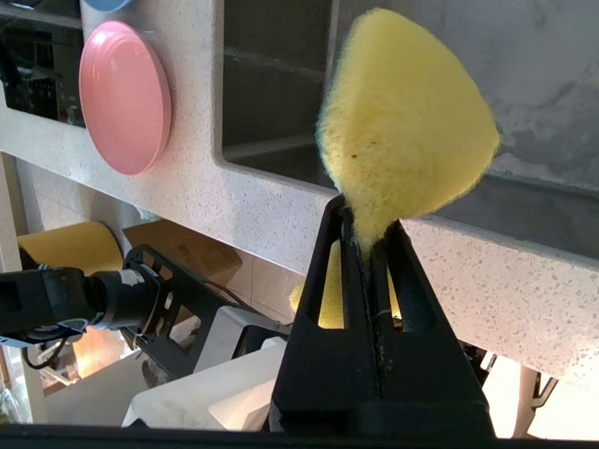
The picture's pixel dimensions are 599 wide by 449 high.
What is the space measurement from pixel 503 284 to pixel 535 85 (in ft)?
0.891

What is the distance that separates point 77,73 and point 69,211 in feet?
7.920

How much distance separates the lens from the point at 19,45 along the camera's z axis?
77.9cm

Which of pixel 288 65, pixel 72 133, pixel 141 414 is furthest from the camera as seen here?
pixel 72 133

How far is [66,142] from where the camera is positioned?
0.718 metres

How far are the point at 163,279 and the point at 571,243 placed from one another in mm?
551

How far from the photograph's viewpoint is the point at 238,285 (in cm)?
190.3

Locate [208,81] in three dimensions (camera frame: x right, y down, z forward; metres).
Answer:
(-0.107, -0.170, 0.484)

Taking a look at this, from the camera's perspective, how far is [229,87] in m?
0.507

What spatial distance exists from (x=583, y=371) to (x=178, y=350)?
1.686ft

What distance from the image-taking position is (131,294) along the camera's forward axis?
606 mm

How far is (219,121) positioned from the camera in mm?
501

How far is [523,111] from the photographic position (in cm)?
46.7

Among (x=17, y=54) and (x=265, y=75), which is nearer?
(x=265, y=75)

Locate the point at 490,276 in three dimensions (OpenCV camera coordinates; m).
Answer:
(0.159, 0.043, 0.328)

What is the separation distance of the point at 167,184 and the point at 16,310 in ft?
0.756

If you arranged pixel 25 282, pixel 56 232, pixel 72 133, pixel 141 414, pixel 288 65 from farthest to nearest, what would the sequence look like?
1. pixel 56 232
2. pixel 72 133
3. pixel 288 65
4. pixel 25 282
5. pixel 141 414

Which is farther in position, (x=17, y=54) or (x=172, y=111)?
(x=17, y=54)

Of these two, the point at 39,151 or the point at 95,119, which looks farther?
the point at 39,151

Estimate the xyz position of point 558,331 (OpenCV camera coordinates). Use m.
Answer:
(0.203, 0.084, 0.303)

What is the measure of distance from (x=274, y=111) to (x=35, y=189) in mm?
3132

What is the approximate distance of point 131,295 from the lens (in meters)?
0.606

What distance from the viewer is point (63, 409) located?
1.844m
